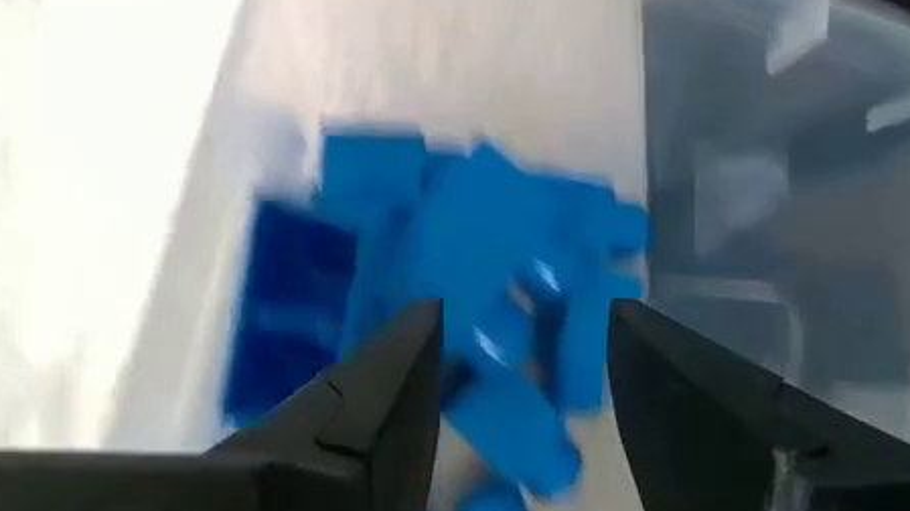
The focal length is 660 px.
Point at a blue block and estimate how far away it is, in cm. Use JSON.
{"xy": [501, 412], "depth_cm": 23.5}
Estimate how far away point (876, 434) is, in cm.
6.2
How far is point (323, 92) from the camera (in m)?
0.28
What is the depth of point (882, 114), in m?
0.17
